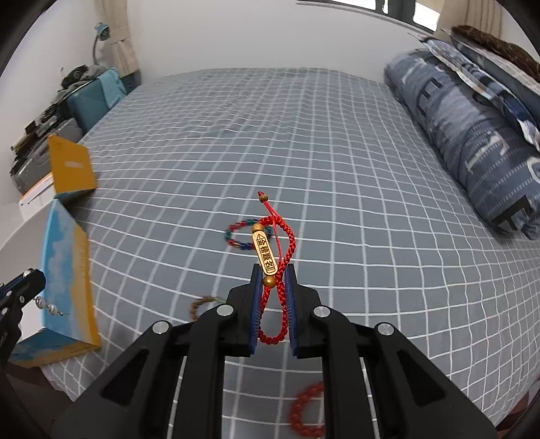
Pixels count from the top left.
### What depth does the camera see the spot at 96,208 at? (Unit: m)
The spot at 96,208 sits about 0.340 m away.

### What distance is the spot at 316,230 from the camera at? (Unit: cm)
Somewhere near 31.7 cm.

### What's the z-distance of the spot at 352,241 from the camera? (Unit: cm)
Approximately 30.3 cm.

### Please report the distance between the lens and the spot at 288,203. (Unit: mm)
About 356 mm from the camera.

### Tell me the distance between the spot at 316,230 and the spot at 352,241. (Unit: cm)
Roughly 5.9 cm in a straight line.

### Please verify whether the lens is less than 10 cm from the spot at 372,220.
No.

